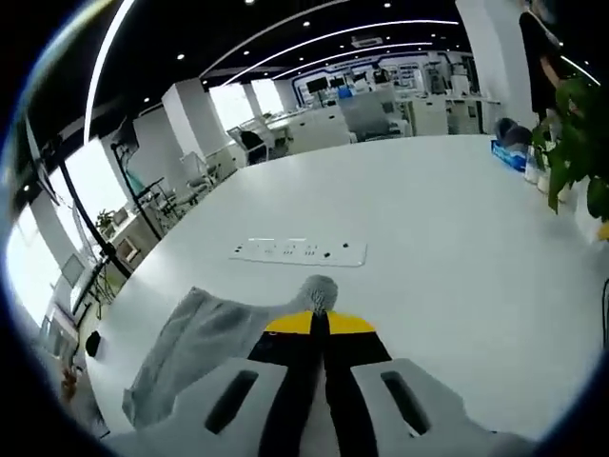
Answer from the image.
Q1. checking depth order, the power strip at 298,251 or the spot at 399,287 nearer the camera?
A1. The spot at 399,287.

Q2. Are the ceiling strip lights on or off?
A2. They are on

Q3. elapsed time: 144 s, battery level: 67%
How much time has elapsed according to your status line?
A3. 144 s

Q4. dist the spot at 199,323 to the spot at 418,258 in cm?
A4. 35.5 cm.

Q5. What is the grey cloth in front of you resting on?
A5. The white table

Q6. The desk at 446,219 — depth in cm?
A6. 29.1 cm.

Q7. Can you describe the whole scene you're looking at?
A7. Your gripper is over a large white table with a grey cloth near its tips and a white socket panel beyond it. Behind the table is a bright office with desks, chairs and bright windows under a dark ceiling with strip lights. Green leaves and a person in dark clothing are at the right.

